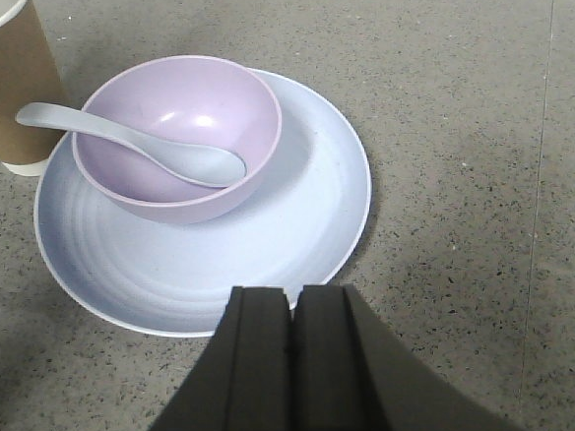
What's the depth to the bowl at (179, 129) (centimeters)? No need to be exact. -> The bowl at (179, 129) sits about 37cm away.
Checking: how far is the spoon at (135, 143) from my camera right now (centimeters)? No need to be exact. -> About 33cm.
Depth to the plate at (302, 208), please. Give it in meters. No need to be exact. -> It's 0.35m away.
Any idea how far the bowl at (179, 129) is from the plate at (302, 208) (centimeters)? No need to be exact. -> ~11cm
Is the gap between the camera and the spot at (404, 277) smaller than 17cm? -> no
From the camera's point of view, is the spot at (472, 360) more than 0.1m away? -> yes
